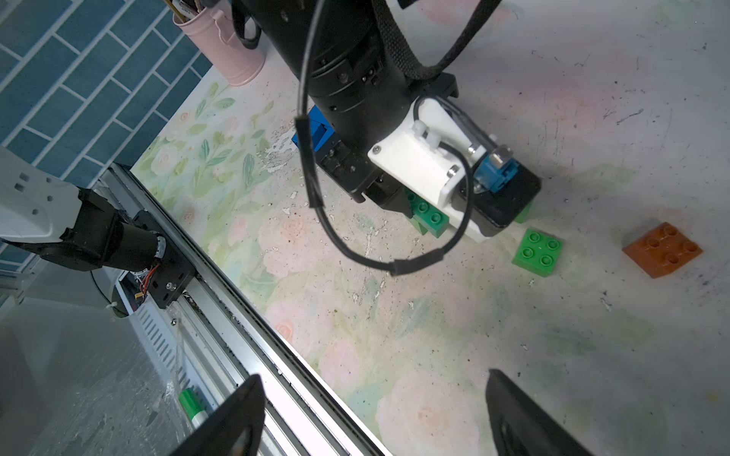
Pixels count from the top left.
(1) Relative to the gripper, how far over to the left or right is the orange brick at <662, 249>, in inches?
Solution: Right 9.5 in.
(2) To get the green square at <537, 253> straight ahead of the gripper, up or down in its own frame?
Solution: Down.
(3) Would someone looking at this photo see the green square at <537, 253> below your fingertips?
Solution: No.
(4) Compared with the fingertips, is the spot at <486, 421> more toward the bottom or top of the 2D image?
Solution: Bottom.
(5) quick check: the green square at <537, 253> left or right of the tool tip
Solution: Right.
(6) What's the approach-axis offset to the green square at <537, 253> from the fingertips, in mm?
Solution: 148 mm.
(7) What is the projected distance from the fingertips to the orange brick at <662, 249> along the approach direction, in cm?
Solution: 12.5 cm.
